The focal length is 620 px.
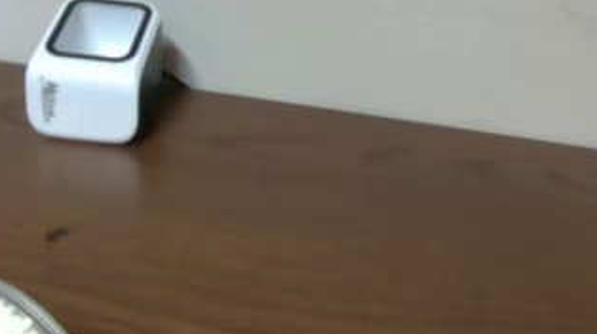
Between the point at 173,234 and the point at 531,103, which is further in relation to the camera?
the point at 531,103

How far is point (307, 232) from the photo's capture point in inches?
16.93

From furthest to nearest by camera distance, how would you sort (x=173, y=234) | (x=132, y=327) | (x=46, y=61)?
1. (x=46, y=61)
2. (x=173, y=234)
3. (x=132, y=327)

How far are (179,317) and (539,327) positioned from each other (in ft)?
0.70

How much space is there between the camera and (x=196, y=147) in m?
0.53

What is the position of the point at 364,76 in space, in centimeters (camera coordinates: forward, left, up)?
(60.5, -6.5, 8.7)

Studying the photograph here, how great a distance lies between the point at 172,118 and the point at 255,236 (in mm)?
197

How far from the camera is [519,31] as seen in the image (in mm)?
562

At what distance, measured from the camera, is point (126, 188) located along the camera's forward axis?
0.46m

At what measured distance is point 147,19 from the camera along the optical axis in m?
0.55

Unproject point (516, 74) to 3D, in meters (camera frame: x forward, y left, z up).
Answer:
(0.581, -0.208, 0.088)

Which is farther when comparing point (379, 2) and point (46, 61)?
point (379, 2)

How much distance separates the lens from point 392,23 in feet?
1.90

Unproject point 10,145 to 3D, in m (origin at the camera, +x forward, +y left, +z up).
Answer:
(0.501, 0.226, 0.017)

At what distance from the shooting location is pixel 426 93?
23.74 inches

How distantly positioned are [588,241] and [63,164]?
404 mm

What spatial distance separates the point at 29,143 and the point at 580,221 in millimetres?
445

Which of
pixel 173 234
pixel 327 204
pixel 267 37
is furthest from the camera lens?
pixel 267 37

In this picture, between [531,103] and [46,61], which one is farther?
[531,103]

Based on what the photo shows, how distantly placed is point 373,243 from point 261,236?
0.254 ft

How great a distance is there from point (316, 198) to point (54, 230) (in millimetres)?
185

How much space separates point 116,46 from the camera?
1.734ft

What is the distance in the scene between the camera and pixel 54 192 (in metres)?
0.45
